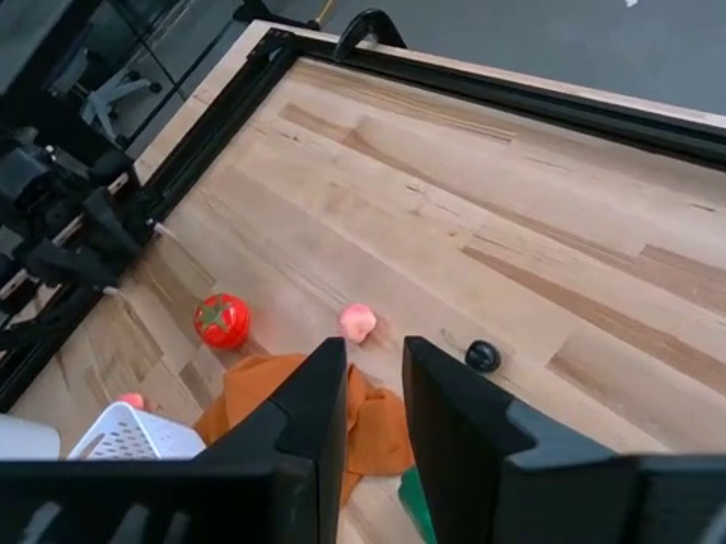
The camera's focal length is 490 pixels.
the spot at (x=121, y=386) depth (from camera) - 55.0 cm
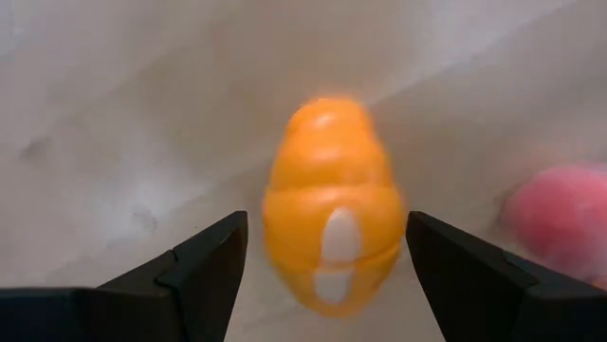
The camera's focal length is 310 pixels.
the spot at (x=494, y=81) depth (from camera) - 9.3 cm
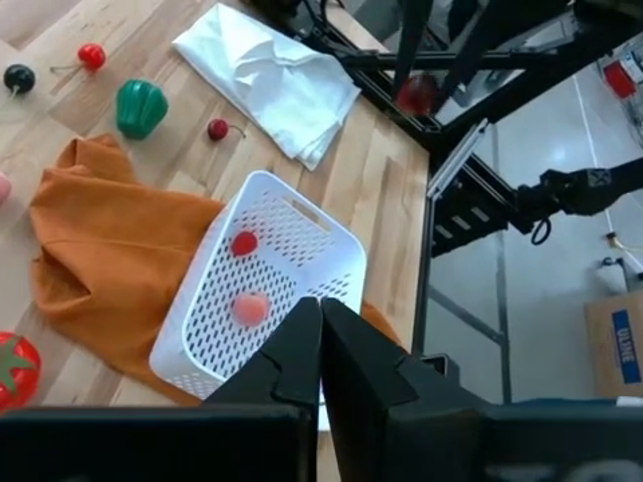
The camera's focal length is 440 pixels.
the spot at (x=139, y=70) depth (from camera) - 46.3 cm
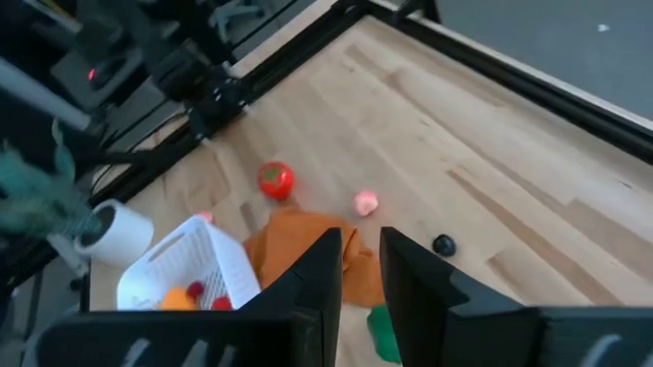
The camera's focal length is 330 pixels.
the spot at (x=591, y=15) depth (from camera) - 150.0 cm
